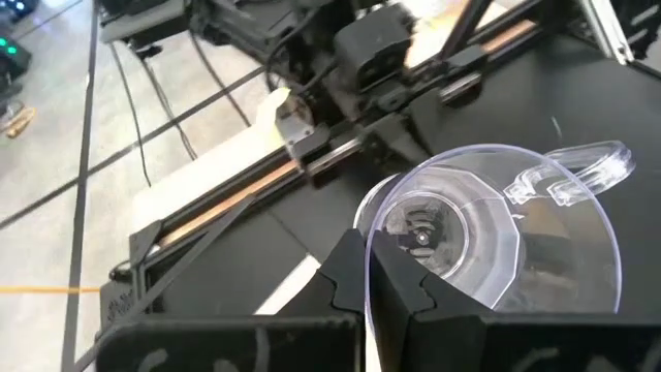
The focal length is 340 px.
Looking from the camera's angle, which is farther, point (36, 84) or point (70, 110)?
point (36, 84)

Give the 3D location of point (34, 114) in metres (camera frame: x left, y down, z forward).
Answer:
(2.743, -0.689, 3.039)

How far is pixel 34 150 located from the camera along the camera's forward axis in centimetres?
265.9

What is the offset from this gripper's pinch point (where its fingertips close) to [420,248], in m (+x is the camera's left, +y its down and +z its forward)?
(-0.033, 0.010, 0.054)

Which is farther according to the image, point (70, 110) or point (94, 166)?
point (70, 110)

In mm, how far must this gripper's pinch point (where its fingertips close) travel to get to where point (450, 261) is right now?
72

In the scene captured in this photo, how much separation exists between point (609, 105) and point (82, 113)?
3.387 metres

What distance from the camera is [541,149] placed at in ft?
1.417

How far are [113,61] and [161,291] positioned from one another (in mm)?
3392

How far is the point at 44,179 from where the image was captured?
93.19 inches

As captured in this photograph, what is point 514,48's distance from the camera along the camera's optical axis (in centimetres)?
51.9

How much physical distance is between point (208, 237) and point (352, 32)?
0.412 metres

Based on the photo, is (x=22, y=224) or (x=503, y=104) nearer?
(x=503, y=104)

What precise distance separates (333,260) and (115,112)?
9.944 feet

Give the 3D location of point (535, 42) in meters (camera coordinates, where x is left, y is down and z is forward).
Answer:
(-0.319, -0.231, 0.522)

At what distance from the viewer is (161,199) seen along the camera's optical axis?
25.76 inches

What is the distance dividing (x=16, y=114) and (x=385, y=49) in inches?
159.93

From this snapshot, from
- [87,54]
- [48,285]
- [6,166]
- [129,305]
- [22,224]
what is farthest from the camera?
[87,54]

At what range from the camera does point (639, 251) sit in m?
0.337

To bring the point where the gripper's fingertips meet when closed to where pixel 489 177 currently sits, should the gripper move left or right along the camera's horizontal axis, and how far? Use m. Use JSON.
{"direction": "right", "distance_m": 0.057}

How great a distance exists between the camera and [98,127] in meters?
2.496

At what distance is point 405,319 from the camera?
0.205ft

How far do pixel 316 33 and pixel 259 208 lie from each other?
325 mm

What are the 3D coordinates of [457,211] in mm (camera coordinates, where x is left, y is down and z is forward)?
(-60, 11, 161)

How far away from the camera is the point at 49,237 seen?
6.698 ft

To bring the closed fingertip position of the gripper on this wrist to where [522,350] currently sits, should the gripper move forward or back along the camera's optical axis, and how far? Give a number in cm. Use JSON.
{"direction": "back", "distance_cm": 7.4}

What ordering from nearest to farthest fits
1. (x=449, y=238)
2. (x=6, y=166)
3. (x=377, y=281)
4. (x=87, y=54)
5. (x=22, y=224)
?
(x=377, y=281), (x=449, y=238), (x=22, y=224), (x=6, y=166), (x=87, y=54)
